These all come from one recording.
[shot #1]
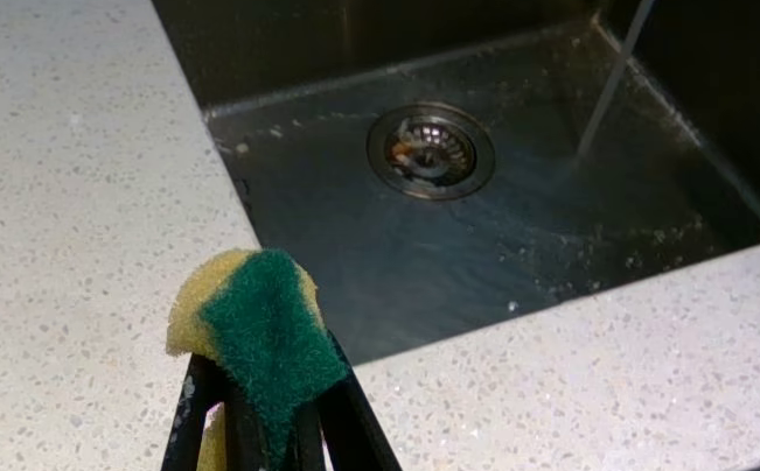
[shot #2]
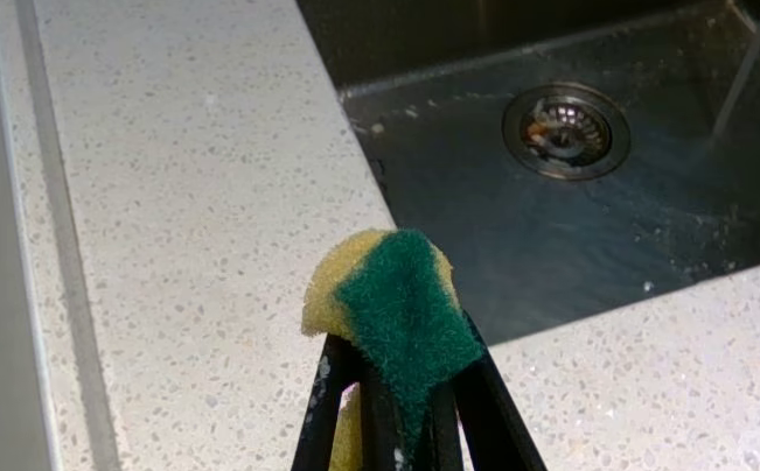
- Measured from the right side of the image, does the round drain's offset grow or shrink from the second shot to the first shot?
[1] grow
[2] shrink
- [1] grow
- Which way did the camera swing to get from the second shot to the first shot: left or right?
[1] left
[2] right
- [2] right
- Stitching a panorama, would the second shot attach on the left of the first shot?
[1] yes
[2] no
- [1] yes
